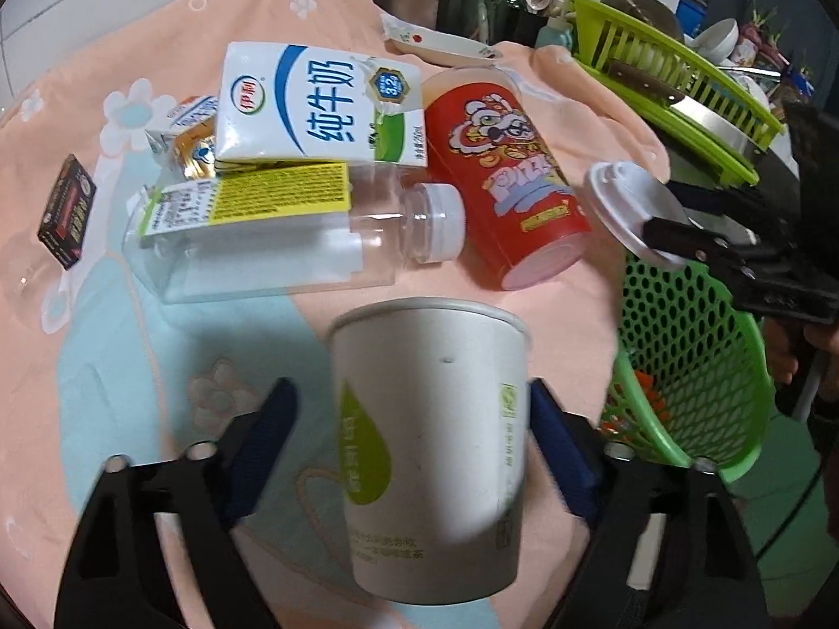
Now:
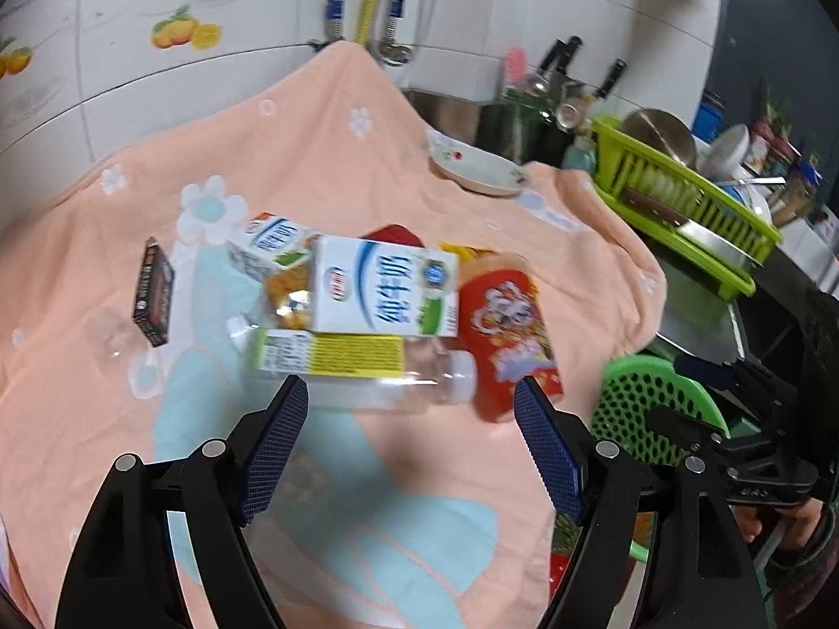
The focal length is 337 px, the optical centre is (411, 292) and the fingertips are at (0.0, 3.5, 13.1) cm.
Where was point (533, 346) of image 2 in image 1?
[542, 164]
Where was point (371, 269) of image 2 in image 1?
[297, 76]
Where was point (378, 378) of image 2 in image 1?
[313, 215]
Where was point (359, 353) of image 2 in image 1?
[283, 187]
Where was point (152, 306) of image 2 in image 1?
[59, 218]
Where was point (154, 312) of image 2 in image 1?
[62, 224]
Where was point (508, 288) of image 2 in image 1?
[495, 101]
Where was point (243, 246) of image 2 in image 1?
[163, 129]
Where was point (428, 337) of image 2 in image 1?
[387, 165]
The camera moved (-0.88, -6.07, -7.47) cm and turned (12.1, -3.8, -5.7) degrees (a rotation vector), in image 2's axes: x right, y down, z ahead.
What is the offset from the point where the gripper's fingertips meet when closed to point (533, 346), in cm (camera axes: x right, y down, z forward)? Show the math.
In image 1: (542, 164)
Lens distortion: too large to triangulate
Estimated depth: about 22.4 cm
Right of the camera: about 8.7 cm
Down from the camera: about 3.8 cm
Offset = (right, down, depth) - fingertips = (8.7, 3.8, 22.4) - (0.0, 3.5, 13.1) = (8.7, 0.3, 9.3) cm
If I closed now, would that point be between the fingertips? no
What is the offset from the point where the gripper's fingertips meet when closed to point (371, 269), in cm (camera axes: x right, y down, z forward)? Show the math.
In image 1: (297, 76)
Lens distortion: too large to triangulate
Estimated depth: about 22.3 cm
Right of the camera = (x - centre x) * depth / focal length = (371 - 411) * 22.3 / 337 = -2.6 cm
Down from the camera = (y - centre y) * depth / focal length = (269 - 292) * 22.3 / 337 = -1.5 cm
Offset = (right, down, depth) - fingertips = (-2.6, -1.5, 22.3) - (0.0, 3.5, 13.1) = (-2.6, -5.0, 9.2) cm
If I closed now, would that point be between the fingertips? no
